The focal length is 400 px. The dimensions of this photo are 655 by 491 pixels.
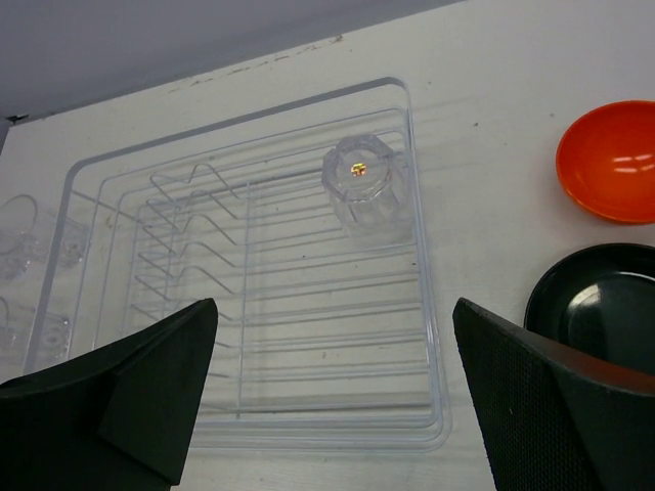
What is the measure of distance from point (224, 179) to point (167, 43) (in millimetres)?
259

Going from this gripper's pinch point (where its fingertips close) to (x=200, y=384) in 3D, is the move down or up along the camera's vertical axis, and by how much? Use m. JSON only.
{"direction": "down", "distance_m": 0.026}

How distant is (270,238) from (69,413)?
1.347 feet

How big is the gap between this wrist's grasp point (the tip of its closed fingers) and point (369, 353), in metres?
0.26

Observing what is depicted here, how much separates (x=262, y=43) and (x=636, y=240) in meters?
0.54

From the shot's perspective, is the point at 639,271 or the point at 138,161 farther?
the point at 138,161

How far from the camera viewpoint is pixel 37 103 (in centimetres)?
73.6

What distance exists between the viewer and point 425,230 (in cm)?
41.7

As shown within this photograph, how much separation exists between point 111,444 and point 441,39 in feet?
1.76

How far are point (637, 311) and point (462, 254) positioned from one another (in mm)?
149

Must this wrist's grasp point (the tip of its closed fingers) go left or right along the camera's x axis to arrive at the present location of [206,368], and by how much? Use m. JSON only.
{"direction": "left", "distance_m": 0.043}

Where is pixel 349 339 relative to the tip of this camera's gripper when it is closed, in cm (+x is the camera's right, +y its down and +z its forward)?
(1.5, 7.0, 25.8)

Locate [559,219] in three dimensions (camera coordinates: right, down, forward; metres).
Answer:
(0.212, -0.031, 0.379)

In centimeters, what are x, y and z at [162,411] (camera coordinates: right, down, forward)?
(-4.5, 4.2, 10.4)

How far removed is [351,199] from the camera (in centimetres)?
33.8

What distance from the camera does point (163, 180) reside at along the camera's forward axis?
568 millimetres

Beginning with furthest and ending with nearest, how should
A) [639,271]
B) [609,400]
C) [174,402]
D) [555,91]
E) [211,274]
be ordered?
[211,274]
[555,91]
[639,271]
[174,402]
[609,400]

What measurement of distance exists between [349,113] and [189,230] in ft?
0.83

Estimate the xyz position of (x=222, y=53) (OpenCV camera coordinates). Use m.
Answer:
(-0.174, -0.305, 0.615)

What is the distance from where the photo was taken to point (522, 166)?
0.41 meters

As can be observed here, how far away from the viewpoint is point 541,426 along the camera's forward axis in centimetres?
8.5

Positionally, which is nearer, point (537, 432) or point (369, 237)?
point (537, 432)

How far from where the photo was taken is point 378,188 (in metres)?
0.34

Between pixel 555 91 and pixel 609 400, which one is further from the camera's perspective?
pixel 555 91

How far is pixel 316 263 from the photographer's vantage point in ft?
1.46

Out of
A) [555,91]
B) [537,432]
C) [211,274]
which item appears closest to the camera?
[537,432]

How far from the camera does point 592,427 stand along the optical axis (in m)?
0.07
